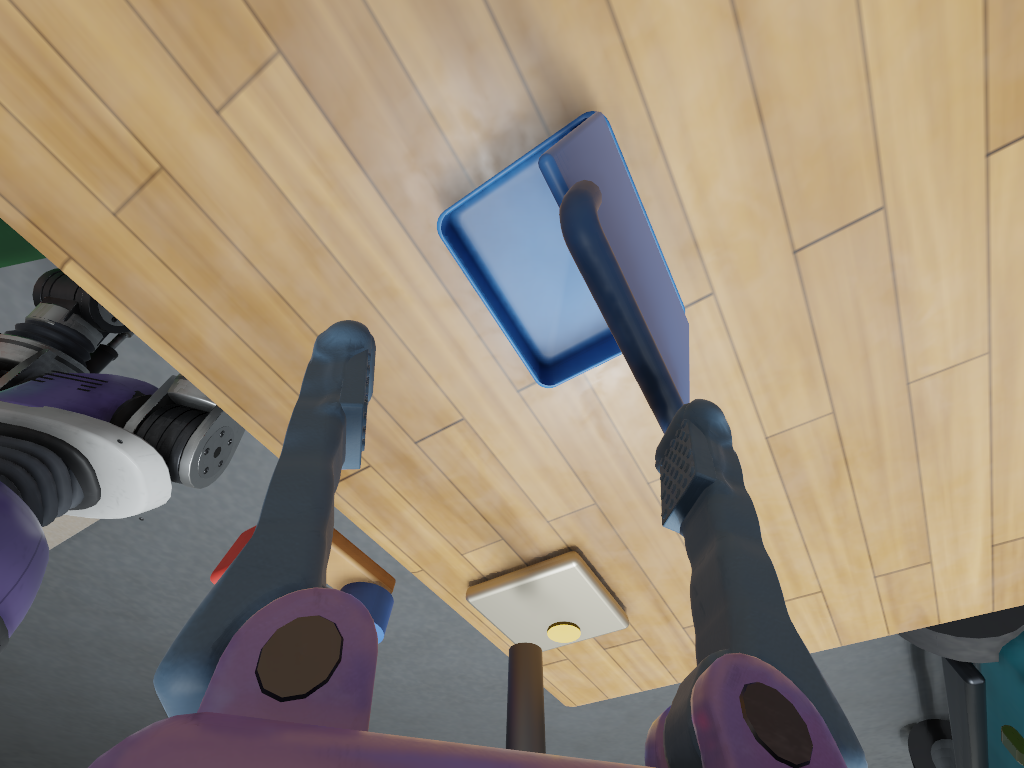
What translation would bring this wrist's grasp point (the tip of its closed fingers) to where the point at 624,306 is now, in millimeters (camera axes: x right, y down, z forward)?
(32, -30, -6)

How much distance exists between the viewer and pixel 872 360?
335 mm

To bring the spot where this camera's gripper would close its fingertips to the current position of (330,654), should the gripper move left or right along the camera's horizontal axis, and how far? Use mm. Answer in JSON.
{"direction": "left", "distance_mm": 27}

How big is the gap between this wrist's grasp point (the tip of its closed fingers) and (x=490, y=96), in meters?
0.220

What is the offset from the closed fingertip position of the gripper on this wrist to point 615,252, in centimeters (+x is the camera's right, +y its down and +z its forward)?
(3.9, -5.9, 2.8)

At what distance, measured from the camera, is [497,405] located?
369 millimetres

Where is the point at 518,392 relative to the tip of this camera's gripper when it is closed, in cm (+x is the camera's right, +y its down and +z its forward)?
(0.1, 0.4, 22.5)

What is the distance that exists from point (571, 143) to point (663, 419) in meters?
0.113

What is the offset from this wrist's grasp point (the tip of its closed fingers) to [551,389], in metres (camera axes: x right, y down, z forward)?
(0.031, 0.001, 0.222)

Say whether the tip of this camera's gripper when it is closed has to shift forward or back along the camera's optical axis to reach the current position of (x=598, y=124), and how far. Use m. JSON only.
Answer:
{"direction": "forward", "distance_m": 0.059}

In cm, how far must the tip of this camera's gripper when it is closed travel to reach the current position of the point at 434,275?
20.5

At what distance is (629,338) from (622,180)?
11.9 cm

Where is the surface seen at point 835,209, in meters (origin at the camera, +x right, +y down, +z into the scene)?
(0.228, -0.123, 0.277)

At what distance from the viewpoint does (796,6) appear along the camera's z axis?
0.737 ft

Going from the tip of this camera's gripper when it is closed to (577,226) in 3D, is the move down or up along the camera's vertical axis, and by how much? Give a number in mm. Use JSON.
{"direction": "up", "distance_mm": 52}

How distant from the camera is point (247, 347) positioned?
13.59 inches

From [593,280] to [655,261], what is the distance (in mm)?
121

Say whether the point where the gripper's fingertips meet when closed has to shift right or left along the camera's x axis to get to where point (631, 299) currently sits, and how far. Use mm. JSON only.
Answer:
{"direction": "right", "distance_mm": 35}

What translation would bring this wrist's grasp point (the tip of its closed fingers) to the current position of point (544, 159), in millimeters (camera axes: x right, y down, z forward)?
(6, -79, -5)

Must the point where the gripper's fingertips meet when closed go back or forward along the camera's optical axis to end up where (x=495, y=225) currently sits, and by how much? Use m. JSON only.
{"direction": "forward", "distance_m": 0.150}
